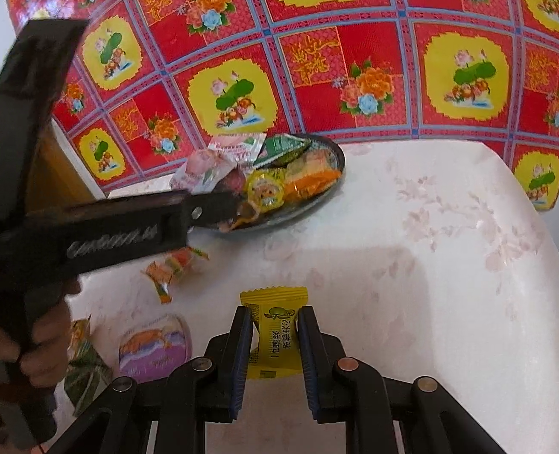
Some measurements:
### Which one's further back, the yellow foil snack packet seen at column 274, row 323 or the dark round plate seen at column 340, row 158? Format: JSON
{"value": "dark round plate"}

### What is the range offset of point column 188, row 122 behind point column 276, row 421? (Unit: centimeters) Roughly is fine. Format: JSON
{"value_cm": 22}

### Give the depth of point column 75, row 217 relative to the camera. (Unit: centimeters) Roughly is fine. Format: JSON
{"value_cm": 7}

### Tell me if point column 173, row 228 is beyond 14 centimetres from the camera. Format: JSON
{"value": false}

### Distance of the yellow foil snack packet seen at column 274, row 323 relative to the dark round plate seen at column 340, row 158? (Unit: centimeters) Roughly is fine. Format: JSON
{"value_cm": 19}

### Tell me how far it is between point column 173, row 228 and point column 174, row 97. (Unit: centimeters) Roughly is fine. Format: JSON
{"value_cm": 30}

